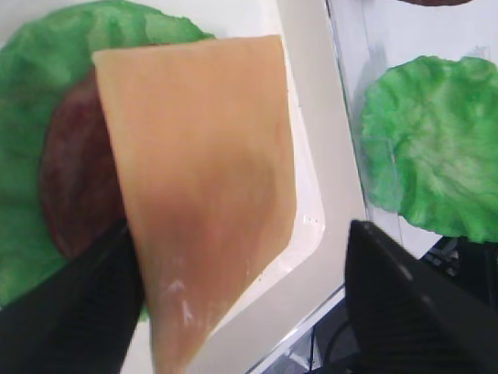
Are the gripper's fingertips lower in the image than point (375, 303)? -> No.
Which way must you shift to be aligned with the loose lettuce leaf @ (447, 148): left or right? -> Right.
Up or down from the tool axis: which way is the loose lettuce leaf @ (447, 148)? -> Down.
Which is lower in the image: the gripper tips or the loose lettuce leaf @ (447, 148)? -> The gripper tips.
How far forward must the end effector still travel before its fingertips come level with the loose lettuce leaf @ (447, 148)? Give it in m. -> ~0.13 m.
